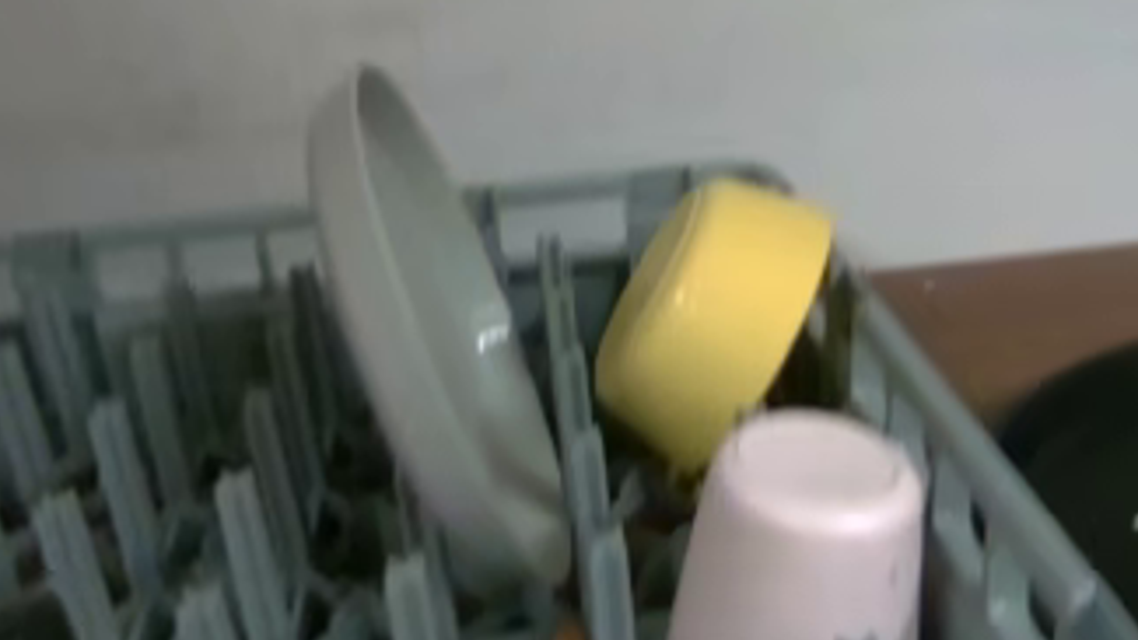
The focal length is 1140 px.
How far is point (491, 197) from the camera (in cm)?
54.3
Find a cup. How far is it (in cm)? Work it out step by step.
Position in the image: (800, 575)
Endpoints: (678, 591), (914, 624)
Size in pixels = sqrt((914 - 678)^2 + (624 - 591)^2) = 238 px
Actual size: about 6.3 cm
Depth = focal length * actual size / size in pixels = 1140 * 6.3 / 238 = 30.2 cm
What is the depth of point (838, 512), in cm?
28.7
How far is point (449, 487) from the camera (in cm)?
31.3
